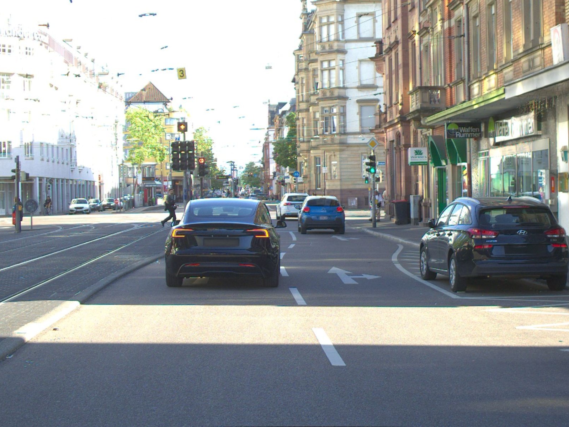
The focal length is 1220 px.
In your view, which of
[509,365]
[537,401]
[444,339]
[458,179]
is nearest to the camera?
[537,401]

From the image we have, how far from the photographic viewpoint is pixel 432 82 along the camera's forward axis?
51.8m

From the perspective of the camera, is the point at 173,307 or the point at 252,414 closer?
the point at 252,414

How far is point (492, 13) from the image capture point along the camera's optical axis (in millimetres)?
38776

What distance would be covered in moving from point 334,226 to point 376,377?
36.2m

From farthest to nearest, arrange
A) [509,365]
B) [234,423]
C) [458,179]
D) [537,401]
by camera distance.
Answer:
1. [458,179]
2. [509,365]
3. [537,401]
4. [234,423]

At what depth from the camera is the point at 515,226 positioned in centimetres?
1887

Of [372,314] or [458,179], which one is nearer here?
[372,314]

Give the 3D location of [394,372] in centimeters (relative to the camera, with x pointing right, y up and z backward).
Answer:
(96, -138, -1061)

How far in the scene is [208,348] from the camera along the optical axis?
12186mm

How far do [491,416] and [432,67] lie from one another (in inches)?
1732

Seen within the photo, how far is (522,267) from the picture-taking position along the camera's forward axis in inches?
715

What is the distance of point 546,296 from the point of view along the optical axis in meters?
18.5

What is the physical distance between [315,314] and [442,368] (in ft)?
16.2

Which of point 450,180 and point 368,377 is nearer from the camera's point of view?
point 368,377

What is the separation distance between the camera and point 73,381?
9981 mm

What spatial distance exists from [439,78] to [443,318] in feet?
119

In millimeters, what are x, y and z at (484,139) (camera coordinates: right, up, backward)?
(6364, 2332, -38656)

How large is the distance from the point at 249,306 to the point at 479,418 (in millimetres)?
8404

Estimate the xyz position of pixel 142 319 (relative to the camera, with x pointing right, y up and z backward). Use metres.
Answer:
(-1.74, -1.29, -14.96)

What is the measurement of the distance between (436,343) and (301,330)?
182 centimetres

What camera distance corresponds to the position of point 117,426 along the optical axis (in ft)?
26.9

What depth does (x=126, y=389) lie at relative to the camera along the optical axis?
31.9 feet
